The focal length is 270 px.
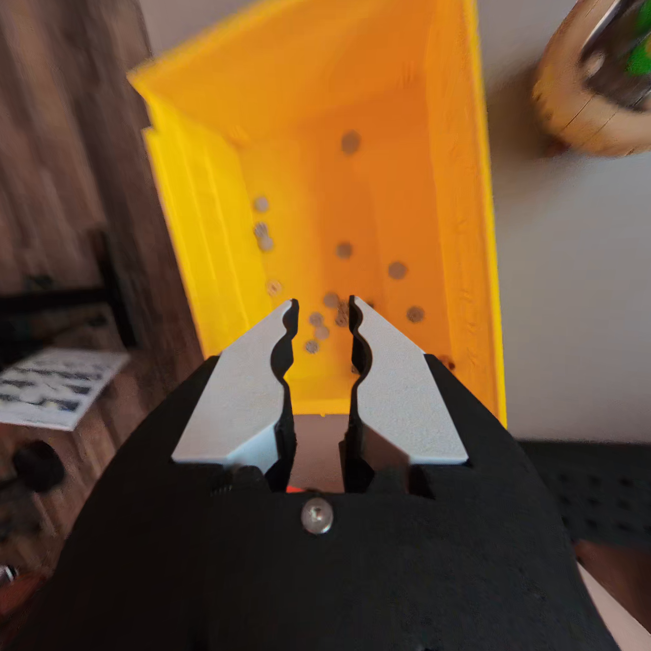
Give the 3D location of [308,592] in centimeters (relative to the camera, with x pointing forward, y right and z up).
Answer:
(4.2, -0.3, -4.1)

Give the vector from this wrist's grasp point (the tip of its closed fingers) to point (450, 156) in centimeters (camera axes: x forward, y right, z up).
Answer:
(3.5, 8.6, 10.2)

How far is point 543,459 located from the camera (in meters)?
0.25

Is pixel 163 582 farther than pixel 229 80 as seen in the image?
No

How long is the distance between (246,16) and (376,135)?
0.407ft

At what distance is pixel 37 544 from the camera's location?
7.164 ft

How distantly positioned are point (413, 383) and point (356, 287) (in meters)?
0.20

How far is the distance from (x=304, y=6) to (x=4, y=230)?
218.7cm

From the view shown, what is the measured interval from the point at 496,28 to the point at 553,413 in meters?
0.32

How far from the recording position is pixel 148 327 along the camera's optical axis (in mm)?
1337

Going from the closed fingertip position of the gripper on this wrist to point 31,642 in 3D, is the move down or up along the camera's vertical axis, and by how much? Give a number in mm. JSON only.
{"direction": "down", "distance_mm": 61}

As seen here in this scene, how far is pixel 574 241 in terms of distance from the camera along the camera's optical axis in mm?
221

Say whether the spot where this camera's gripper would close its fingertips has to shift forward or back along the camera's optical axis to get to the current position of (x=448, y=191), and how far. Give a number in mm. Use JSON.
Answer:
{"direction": "forward", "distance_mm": 52}

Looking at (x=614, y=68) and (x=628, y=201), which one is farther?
(x=628, y=201)

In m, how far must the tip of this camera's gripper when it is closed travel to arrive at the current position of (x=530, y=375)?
0.22

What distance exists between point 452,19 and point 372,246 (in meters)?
0.15

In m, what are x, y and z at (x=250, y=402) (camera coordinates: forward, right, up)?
(0.077, -0.021, -0.022)

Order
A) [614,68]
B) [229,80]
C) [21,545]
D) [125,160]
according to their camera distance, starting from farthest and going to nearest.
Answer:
[21,545]
[125,160]
[229,80]
[614,68]

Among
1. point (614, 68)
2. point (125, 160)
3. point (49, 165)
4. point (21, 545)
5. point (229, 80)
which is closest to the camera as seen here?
point (614, 68)

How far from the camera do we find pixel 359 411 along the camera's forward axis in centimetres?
7.4

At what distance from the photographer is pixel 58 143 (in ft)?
4.05

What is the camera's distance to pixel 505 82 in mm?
211

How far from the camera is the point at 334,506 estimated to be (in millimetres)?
52

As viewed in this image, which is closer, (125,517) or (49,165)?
(125,517)

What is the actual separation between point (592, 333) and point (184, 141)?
376 mm

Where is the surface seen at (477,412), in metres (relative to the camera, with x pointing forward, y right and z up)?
(0.074, 0.041, -0.023)

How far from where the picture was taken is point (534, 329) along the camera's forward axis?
0.24 metres
